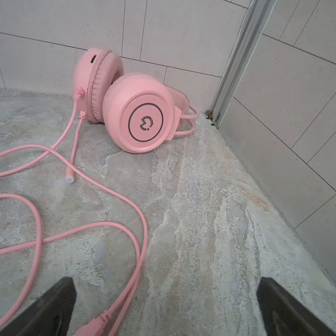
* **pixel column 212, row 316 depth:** 6 inches
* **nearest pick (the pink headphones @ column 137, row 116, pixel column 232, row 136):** the pink headphones @ column 137, row 116
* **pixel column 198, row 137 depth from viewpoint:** 15 inches
